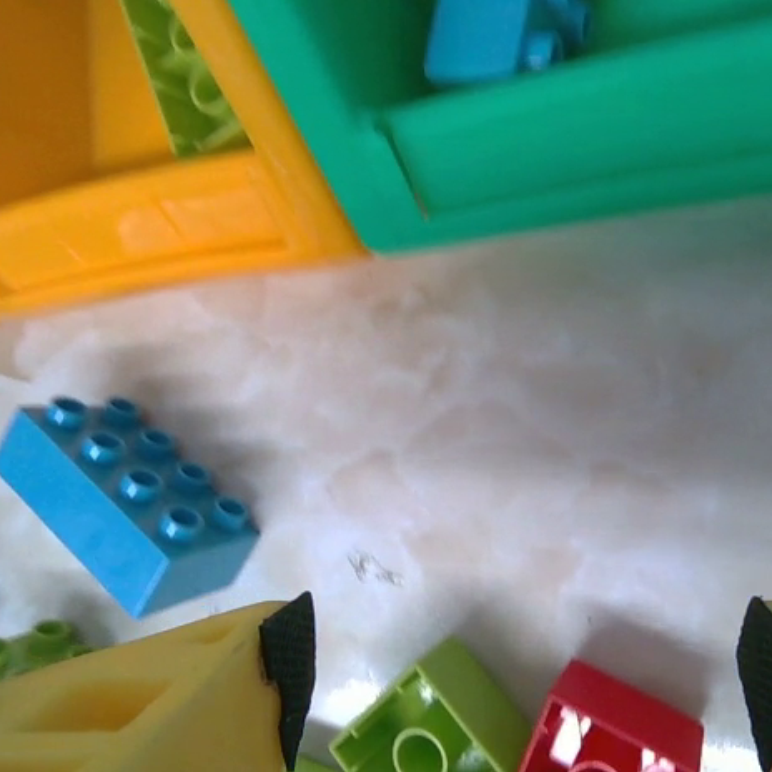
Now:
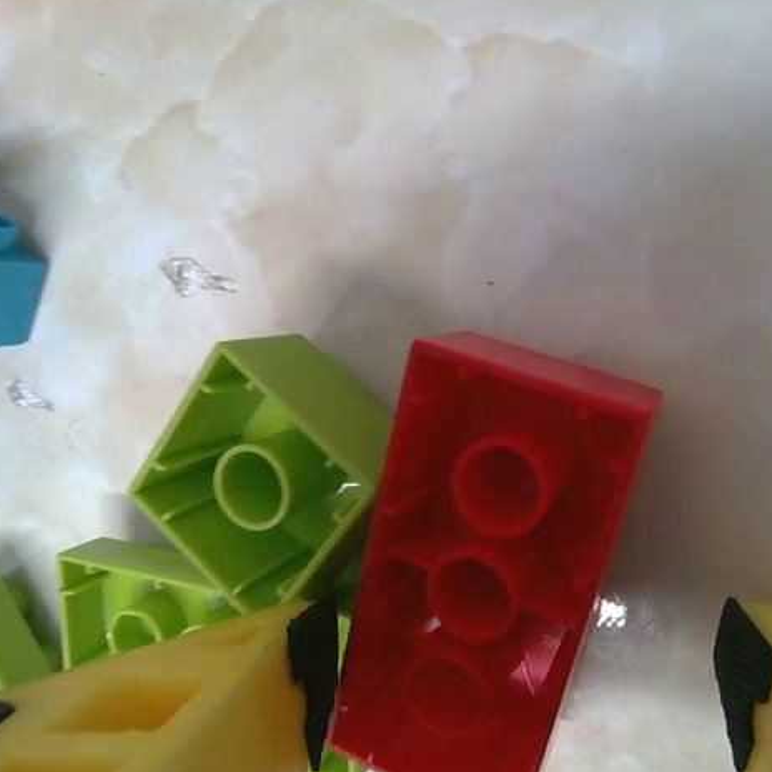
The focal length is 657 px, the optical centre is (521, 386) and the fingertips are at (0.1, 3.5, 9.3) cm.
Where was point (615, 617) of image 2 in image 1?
out of view
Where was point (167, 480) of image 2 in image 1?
[356, 740]
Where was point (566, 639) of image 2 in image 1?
out of view
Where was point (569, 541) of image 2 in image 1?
out of view
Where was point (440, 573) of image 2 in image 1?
out of view
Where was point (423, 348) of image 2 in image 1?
[555, 698]
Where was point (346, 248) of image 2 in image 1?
[489, 574]
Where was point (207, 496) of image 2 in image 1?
[380, 754]
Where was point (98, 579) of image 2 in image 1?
out of view
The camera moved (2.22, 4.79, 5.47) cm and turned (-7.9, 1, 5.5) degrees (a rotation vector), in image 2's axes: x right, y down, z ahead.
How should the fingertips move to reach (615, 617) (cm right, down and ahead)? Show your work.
Same point in image 1: out of view, so can't triangulate
Estimated depth ≈ 10.5 cm
Right of the camera = (x − centre x) × depth ÷ focal length = (615 − 521) × 10.5 ÷ 657 = 1.5 cm
Down from the camera = (y − centre y) × depth ÷ focal length = (617 − 386) × 10.5 ÷ 657 = 3.7 cm
Offset = (right, down, depth) − fingertips = (1.5, 3.7, 10.5) − (0.1, 3.5, 9.3) = (1.4, 0.2, 1.2) cm
Between the fingers? maybe
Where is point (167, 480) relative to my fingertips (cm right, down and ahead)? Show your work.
Same point in image 1: (356, 740)
Lens distortion: small
Without the rotation = (356, 740) rotated by (7.9, -1, -5.5) degrees = (383, 645)
Shift in x = 383 − 167 = 216 px
Pixels from centre = 383 − 521 = -138 px
Depth = (focal length × move right − pixels from centre × move ahead) ÷ shift = (657 × 2.22 − (-138) × 5.47) ÷ 216 = (1458.54 − (-754.86)) ÷ 216 = 2213.4 ÷ 216 = 10.2 cm
Right of the camera = (x − centre x) × depth ÷ focal length = (167 − 521) × 10.2 ÷ 657 = -5.5 cm
Down from the camera = (y − centre y) × depth ÷ focal length = (480 − 386) × 10.2 ÷ 657 = 1.5 cm
Offset = (right, down, depth) − fingertips = (-5.5, 1.5, 10.2) − (0.1, 3.5, 9.3) = (-5.6, -2.0, 0.9) cm
Between the fingers? no
